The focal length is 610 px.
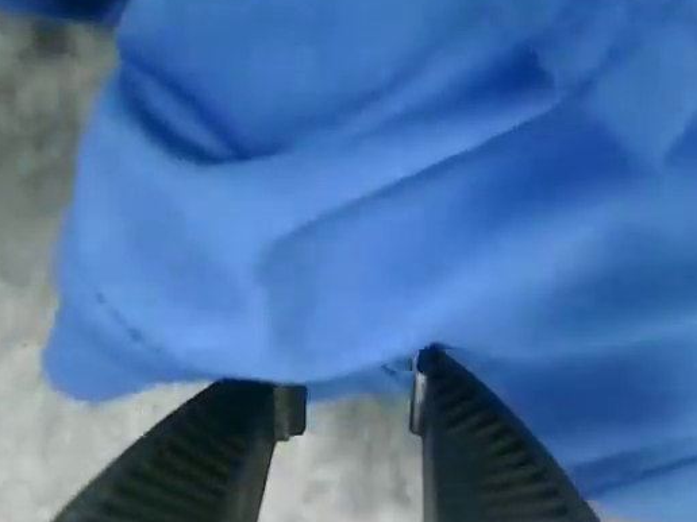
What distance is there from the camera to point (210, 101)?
0.075 m

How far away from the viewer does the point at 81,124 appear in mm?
128

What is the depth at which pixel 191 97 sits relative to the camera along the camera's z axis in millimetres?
74

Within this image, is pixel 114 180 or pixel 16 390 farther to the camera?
pixel 16 390

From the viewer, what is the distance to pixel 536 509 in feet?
0.281

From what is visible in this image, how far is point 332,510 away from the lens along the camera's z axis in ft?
0.503

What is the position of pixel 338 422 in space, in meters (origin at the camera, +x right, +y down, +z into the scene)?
(-0.002, 0.040, 0.148)

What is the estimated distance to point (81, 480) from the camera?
146 millimetres

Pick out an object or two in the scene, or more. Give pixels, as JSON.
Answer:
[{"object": "blue shirt", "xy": [445, 182]}]

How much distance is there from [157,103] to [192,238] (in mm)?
17

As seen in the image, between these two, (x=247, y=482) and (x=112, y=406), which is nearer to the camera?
(x=247, y=482)

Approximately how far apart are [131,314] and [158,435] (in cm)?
2.8

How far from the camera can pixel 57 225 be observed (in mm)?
133

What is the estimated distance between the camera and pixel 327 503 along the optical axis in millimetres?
153

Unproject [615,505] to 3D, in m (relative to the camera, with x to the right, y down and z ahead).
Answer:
(0.059, 0.054, 0.136)

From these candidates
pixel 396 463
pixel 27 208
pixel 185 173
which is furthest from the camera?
pixel 396 463

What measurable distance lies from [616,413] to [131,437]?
10.9cm

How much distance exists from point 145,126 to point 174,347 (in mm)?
29
